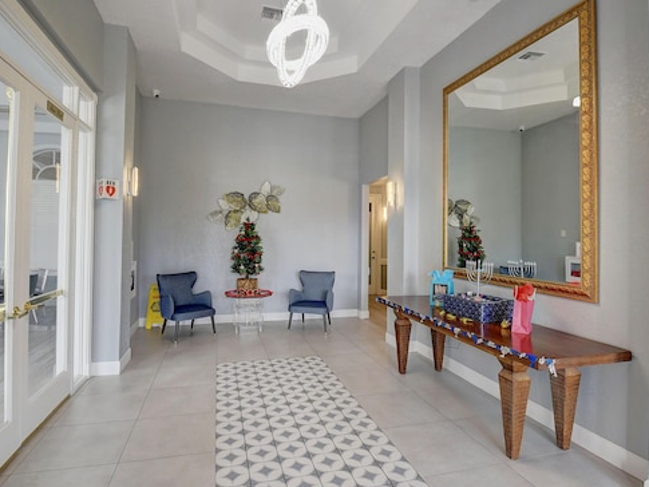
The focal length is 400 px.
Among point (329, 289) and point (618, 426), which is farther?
point (329, 289)

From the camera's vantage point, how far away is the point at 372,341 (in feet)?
17.8

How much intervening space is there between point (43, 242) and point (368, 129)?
516 cm

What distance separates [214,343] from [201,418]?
2245mm

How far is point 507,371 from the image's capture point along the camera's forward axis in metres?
2.54

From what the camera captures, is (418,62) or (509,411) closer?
(509,411)

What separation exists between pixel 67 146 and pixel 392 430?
3494 mm

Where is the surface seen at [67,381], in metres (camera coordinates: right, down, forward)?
(-2.19, 1.18, 3.40)

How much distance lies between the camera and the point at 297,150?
6.90 metres

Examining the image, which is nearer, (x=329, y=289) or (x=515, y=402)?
(x=515, y=402)

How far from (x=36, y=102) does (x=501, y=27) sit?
12.6 feet

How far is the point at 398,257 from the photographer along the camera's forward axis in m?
5.13

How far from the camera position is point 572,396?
2504 mm

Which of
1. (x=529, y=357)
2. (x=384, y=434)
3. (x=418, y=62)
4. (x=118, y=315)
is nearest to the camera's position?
(x=529, y=357)

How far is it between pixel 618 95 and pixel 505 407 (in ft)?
6.98

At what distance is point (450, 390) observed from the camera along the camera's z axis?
370 centimetres

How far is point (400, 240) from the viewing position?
5.06 meters

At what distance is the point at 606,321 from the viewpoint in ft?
8.48

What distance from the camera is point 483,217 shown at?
3820 mm

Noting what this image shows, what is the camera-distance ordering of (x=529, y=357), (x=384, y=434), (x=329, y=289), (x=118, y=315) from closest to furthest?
(x=529, y=357) < (x=384, y=434) < (x=118, y=315) < (x=329, y=289)

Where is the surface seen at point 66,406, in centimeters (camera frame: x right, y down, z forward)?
(-212, 134, 328)

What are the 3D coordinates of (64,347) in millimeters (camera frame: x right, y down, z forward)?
(-2217, 886, 3400)

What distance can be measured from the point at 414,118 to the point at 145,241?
4.40m
